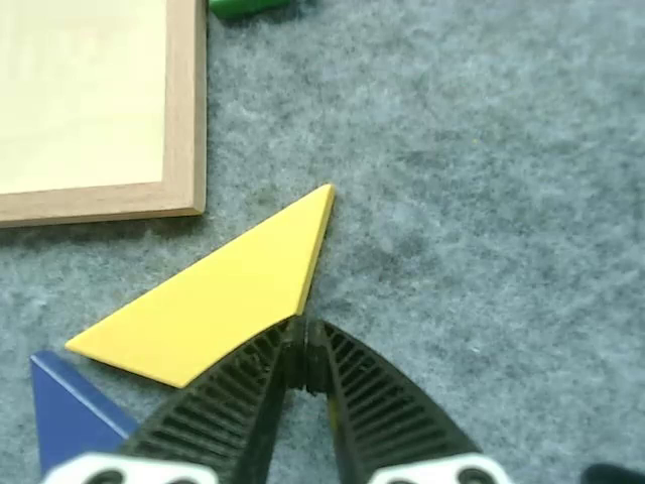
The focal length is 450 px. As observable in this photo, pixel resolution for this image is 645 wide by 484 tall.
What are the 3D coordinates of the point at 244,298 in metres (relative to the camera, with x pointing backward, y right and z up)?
(-0.126, -0.025, -0.016)

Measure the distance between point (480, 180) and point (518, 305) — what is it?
3.7 cm

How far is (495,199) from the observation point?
0.13 metres

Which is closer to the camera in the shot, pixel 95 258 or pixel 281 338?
pixel 281 338

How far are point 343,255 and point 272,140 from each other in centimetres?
4.3

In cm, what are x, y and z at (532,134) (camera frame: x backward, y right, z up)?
(-13.1, 5.7, 3.1)

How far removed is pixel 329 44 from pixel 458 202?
65mm

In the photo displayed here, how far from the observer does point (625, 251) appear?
124 millimetres

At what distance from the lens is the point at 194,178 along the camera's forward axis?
0.451 feet

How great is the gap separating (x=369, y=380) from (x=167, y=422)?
0.04 metres

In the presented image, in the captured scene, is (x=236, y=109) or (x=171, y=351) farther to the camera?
(x=236, y=109)

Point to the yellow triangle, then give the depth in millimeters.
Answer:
[216,297], 126 millimeters

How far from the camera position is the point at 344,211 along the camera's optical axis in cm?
13.7

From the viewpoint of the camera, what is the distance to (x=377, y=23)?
143 millimetres

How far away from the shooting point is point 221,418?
88 mm

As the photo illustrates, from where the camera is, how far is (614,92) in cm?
12.8

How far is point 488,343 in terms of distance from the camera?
0.13 metres

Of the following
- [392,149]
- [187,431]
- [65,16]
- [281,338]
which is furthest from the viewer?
[65,16]
